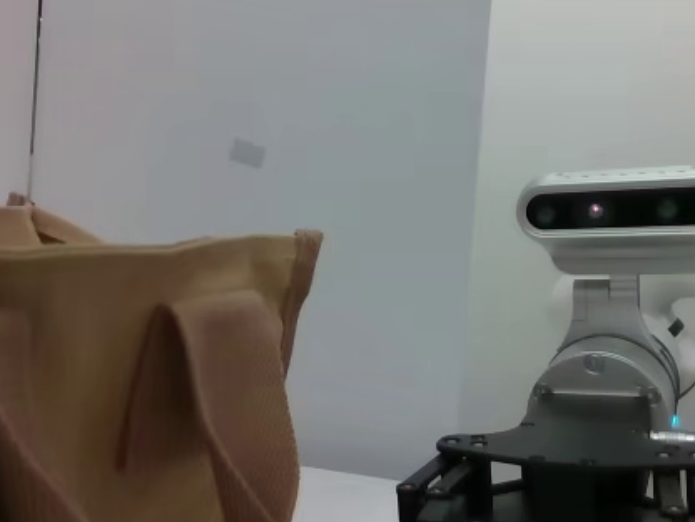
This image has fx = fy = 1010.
Prompt: Depth to point (112, 82), please. Measure in m. Just the number.
Response: 0.893

Prompt: Is point (455, 189) more distant from the camera than 2 m?
Response: No.

Prompt: What's the distance between point (629, 138) and point (508, 271)? Measure in m. Just the number.
Response: 0.343

Prompt: How much farther away does point (629, 138) sit than point (456, 25)? Measure in m. Just the number.
Response: 1.146

